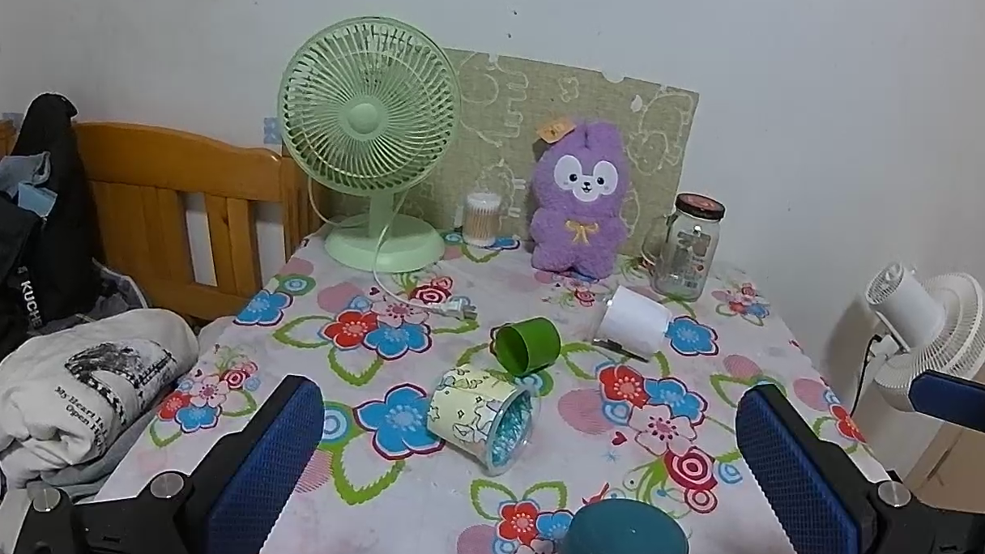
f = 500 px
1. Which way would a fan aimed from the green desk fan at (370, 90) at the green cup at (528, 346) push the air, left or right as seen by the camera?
right
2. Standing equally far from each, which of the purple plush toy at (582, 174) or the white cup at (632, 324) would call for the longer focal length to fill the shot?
the white cup
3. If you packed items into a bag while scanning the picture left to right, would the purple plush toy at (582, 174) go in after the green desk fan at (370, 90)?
yes
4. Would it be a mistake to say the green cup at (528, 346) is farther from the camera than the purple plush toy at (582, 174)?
yes
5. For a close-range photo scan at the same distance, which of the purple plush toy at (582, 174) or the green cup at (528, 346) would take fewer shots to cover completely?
the green cup
